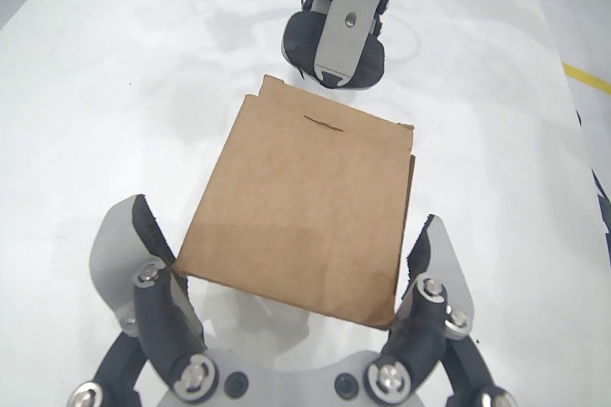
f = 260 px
How wide is the cardboard, for grasping purposes in centimetres? A rough figure will do.
8 centimeters
What's the distance to the cardboard from the camera position in centimetres? A rough figure will do.
10 centimeters
